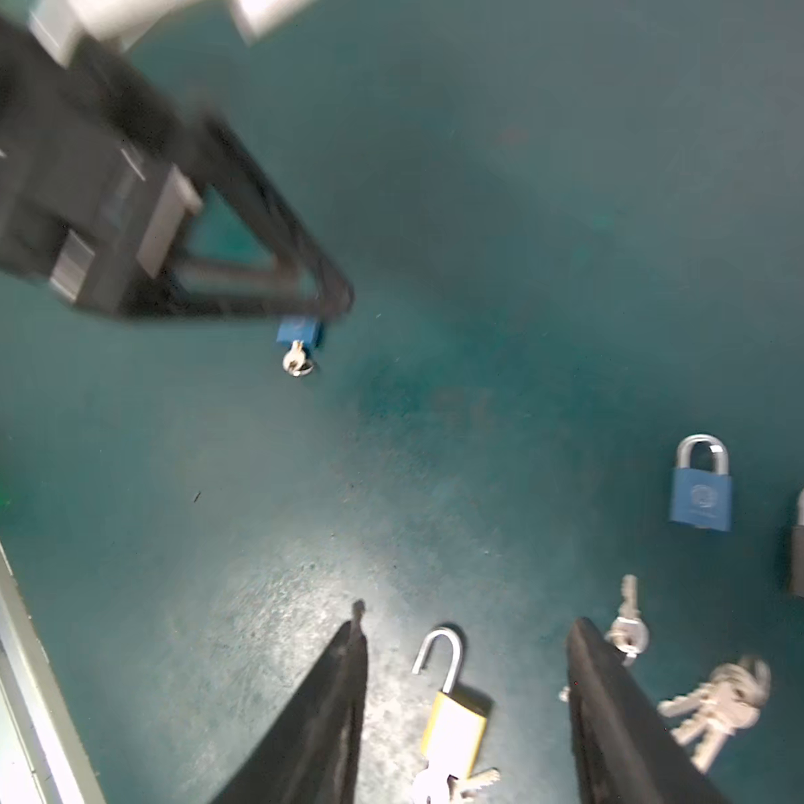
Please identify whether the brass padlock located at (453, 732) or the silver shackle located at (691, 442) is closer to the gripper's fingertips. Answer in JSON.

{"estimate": "brass padlock"}

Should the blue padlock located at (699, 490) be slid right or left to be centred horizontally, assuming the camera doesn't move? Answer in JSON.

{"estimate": "left"}

